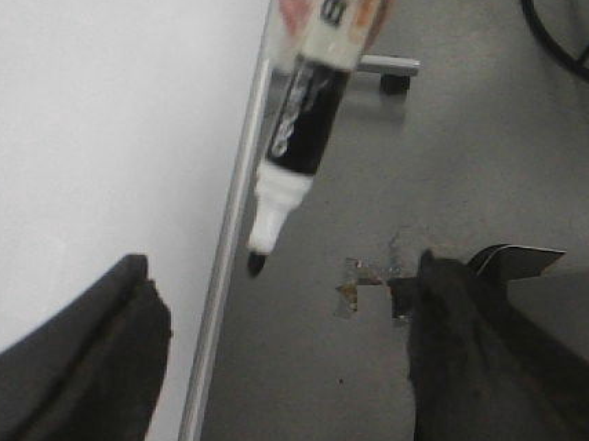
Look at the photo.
Which object has the greater depth, pixel (330, 70) or pixel (537, 8)?
Answer:
pixel (537, 8)
Which is closer: pixel (324, 221), pixel (32, 223)?
Answer:
pixel (32, 223)
Checking: how far is pixel (342, 208) from my camera right now?
Answer:
119.2 cm
Which is more close to camera, pixel (113, 116) or pixel (291, 379)?
Answer:
pixel (113, 116)
